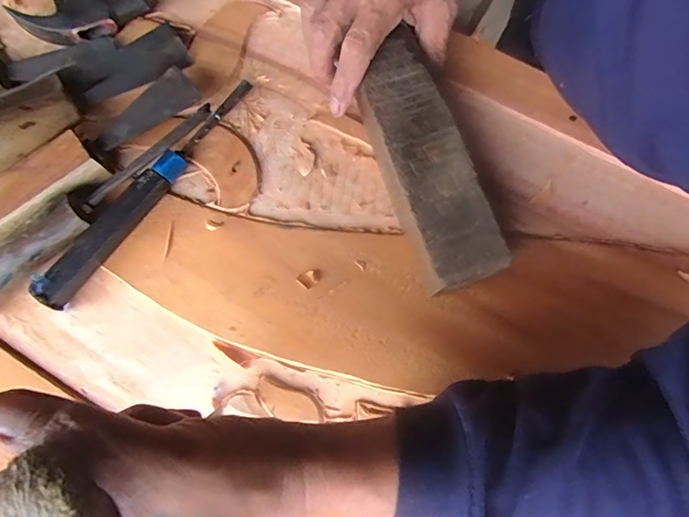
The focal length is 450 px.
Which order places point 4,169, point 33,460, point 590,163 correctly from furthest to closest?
point 590,163, point 4,169, point 33,460

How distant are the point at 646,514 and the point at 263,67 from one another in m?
0.394

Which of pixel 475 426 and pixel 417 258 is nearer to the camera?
pixel 475 426

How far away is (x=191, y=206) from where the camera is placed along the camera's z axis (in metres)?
0.356

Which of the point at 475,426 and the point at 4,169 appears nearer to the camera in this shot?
the point at 475,426

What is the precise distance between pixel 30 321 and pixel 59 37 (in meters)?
0.237

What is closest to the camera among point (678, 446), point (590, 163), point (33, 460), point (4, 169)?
point (33, 460)

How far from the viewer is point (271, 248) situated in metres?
0.348

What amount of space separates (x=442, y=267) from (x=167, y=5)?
336 millimetres

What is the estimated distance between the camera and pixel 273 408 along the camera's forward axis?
321mm

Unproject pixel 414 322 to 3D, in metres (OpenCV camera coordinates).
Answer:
(0.051, 0.047, 0.336)

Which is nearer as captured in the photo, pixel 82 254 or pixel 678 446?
pixel 678 446

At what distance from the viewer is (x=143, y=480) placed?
156mm

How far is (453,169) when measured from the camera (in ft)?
1.062

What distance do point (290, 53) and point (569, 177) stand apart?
25.4 centimetres

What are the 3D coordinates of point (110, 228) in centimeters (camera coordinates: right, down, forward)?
(-17.4, -2.2, 33.2)

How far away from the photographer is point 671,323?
0.332 m

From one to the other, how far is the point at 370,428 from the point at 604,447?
0.110m

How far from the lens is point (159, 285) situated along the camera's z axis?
34.1 centimetres

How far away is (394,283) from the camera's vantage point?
343 millimetres

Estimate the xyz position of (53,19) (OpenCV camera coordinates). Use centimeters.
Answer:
(-24.0, -19.7, 36.8)

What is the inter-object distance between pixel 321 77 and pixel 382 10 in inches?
2.75

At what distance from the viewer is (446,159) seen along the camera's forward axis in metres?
0.325
